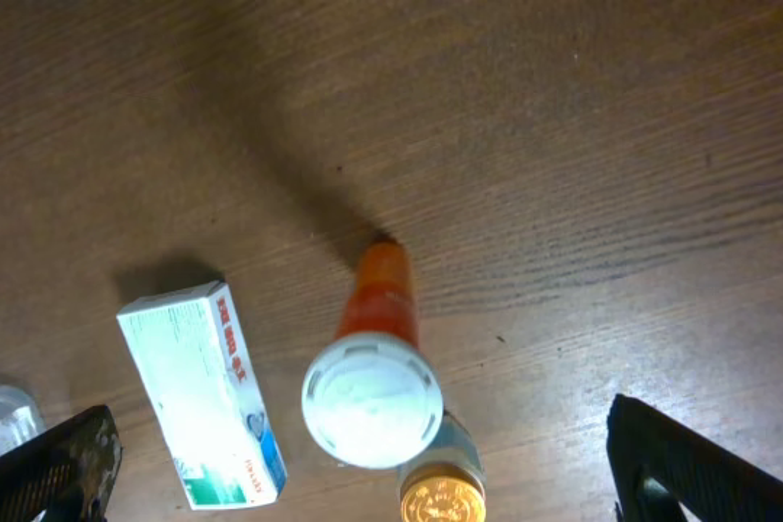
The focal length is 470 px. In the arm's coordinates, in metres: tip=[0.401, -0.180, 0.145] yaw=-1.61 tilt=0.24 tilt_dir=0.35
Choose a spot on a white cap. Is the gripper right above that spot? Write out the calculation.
White cap: at (371, 392)
Where the gripper would land: (350, 390)
Gap right in the picture ≈ 0.005 m
Gap up in the picture ≈ -0.001 m
Picture right, in the arm's axes = (cos(yaw), sin(yaw)) = (cos(-1.61), sin(-1.61)) = (-0.039, -0.999)
Picture up, in the arm's axes = (-sin(yaw), cos(yaw)) = (0.999, -0.039)
Move = gap right × picture right + gap up × picture up = 0.005 × (-0.039, -0.999) + (-0.001) × (0.999, -0.039) = (-0.001, -0.005) m
Goal = tip + move = (0.401, -0.180) + (-0.001, -0.005) = (0.400, -0.185) m
Length of the move = √((-0.001)² + (-0.005)²) = 0.005 m
Lined up (within 0.02 m)? 0.005 < 0.02, so yes
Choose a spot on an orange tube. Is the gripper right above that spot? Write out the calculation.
Orange tube: at (382, 303)
Where the gripper would land: (350, 390)
Gap right in the picture ≈ 0.007 m
Gap up in the picture ≈ 0.010 m
Picture right, in the arm's axes = (cos(yaw), sin(yaw)) = (cos(-1.61), sin(-1.61)) = (-0.039, -0.999)
Picture up, in the arm's axes = (-sin(yaw), cos(yaw)) = (0.999, -0.039)
Move = gap right × picture right + gap up × picture up = 0.007 × (-0.039, -0.999) + 0.010 × (0.999, -0.039) = (0.010, -0.007) m
Goal = tip + move = (0.401, -0.180) + (0.010, -0.007) = (0.411, -0.187) m
Length of the move = √(0.010² + (-0.007)²) = 0.012 m
Lined up (within 0.02 m)? 0.012 < 0.02, so yes
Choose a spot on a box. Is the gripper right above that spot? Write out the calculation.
Box: at (181, 331)
Where the gripper would land: (350, 390)
Gap right in the picture ≈ -0.094 m
Gap up in the picture ≈ -0.030 m (as if seen from straight overhead; perspective puts the point's pixel above the landing spot)
Picture right, in the arm's axes = (cos(yaw), sin(yaw)) = (cos(-1.61), sin(-1.61)) = (-0.039, -0.999)
Picture up, in the arm's axes = (-sin(yaw), cos(yaw)) = (0.999, -0.039)
Move = gap right × picture right + gap up × picture up = -0.094 × (-0.039, -0.999) + (-0.030) × (0.999, -0.039) = (-0.026, 0.095) m
Goal = tip + move = (0.401, -0.180) + (-0.026, 0.095) = (0.375, -0.085) m
Length of the move = √((-0.026)² + 0.095²) = 0.098 m
Lined up (within 0.02 m)? 0.098 ≥ 0.02, so no
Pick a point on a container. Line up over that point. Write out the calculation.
Container: at (442, 477)
Where the gripper would land: (350, 390)
Gap right in the picture ≈ 0.034 m
Gap up in the picture ≈ -0.087 m
Picture right, in the arm's axes = (cos(yaw), sin(yaw)) = (cos(-1.61), sin(-1.61)) = (-0.039, -0.999)
Picture up, in the arm's axes = (-sin(yaw), cos(yaw)) = (0.999, -0.039)
Move = gap right × picture right + gap up × picture up = 0.034 × (-0.039, -0.999) + (-0.087) × (0.999, -0.039) = (-0.088, -0.031) m
Goal = tip + move = (0.401, -0.180) + (-0.088, -0.031) = (0.313, -0.211) m
Length of the move = √((-0.088)² + (-0.031)²) = 0.093 m
Lined up already (within 0.02 m)? 0.093 ≥ 0.02, so no
